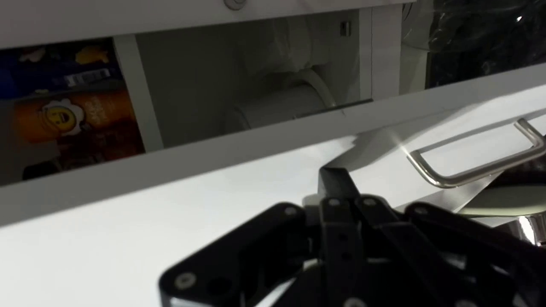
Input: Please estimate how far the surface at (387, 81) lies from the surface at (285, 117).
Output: 6.1in.
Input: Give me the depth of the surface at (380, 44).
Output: 16.6in.
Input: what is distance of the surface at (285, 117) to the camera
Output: 18.6in.
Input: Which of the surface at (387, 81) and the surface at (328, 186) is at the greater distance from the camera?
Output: The surface at (387, 81).
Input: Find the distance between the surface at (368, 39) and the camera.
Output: 16.4in.
